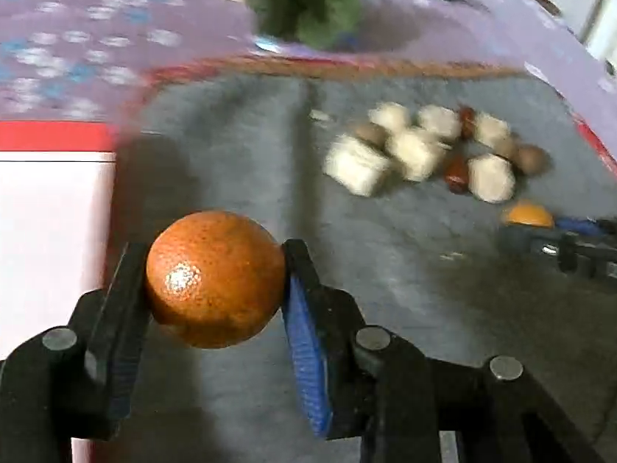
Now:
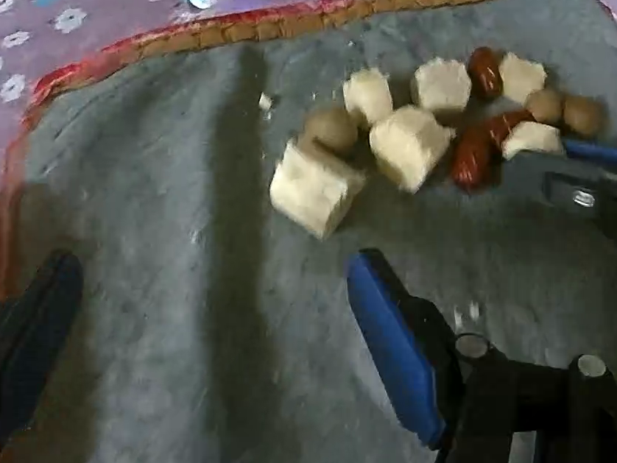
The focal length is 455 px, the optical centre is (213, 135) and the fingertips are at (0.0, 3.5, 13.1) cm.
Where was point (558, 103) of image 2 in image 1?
[514, 148]
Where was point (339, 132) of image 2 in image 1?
[371, 135]
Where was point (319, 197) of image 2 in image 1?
[362, 167]
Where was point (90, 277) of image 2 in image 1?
[197, 203]
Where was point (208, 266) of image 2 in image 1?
[288, 202]
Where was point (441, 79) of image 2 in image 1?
[437, 119]
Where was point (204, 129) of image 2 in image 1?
[279, 124]
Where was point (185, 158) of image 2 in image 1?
[268, 138]
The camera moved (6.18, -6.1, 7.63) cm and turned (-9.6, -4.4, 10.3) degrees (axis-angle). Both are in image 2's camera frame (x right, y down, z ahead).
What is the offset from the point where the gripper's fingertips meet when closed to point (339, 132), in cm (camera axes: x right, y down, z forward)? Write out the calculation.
In image 1: (371, 135)
Lens distortion: small
Without the rotation = (371, 135) rotated by (9.6, 4.4, -10.3) degrees = (405, 24)
Disparity in y = 24 - 132 = -108 px
Pixels from centre = 24 - 135 = -111 px
Depth = (focal length × move down - pixels from centre × move ahead) / disparity = (455 × (-6.1) - (-111) × 7.63) / (-108) = (-2775.5 - (-846.93)) / (-108) = -1928.57 / (-108) = 17.9 cm
Right of the camera = (x - centre x) × depth / focal length = (339 - 213) × 17.9 / 455 = 5.0 cm
Down from the camera = (y - centre y) × depth / focal length = (132 - 135) × 17.9 / 455 = -0.1 cm
Offset = (right, down, depth) - fingertips = (5.0, -0.1, 17.9) - (0.0, 3.5, 13.1) = (5.0, -3.6, 4.8) cm
Between the fingers? no
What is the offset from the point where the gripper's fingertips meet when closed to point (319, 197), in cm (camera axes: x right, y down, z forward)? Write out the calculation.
In image 1: (362, 167)
Lens distortion: small
Without the rotation = (362, 167) rotated by (9.6, 4.4, -10.3) degrees = (399, 59)
Disparity in y = 59 - 197 = -138 px
Pixels from centre = 59 - 135 = -76 px
Depth = (focal length × move down - pixels from centre × move ahead) / disparity = (455 × (-6.1) - (-76) × 7.63) / (-138) = (-2775.5 - (-579.88)) / (-138) = -2195.62 / (-138) = 15.9 cm
Right of the camera = (x - centre x) × depth / focal length = (319 - 213) × 15.9 / 455 = 3.7 cm
Down from the camera = (y - centre y) × depth / focal length = (197 - 135) × 15.9 / 455 = 2.2 cm
Offset = (right, down, depth) - fingertips = (3.7, 2.2, 15.9) - (0.0, 3.5, 13.1) = (3.7, -1.3, 2.8) cm
Between the fingers? no
